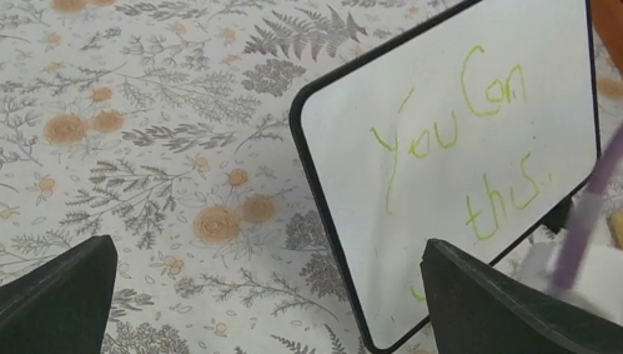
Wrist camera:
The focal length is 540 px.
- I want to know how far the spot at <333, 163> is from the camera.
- 32.9 cm.
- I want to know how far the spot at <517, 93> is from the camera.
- 41.9 cm.
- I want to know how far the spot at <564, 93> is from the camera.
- 45.6 cm.
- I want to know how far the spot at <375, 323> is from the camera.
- 37.9 cm.
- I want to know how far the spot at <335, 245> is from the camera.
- 34.3 cm.
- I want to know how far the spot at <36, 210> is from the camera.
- 44.5 cm.
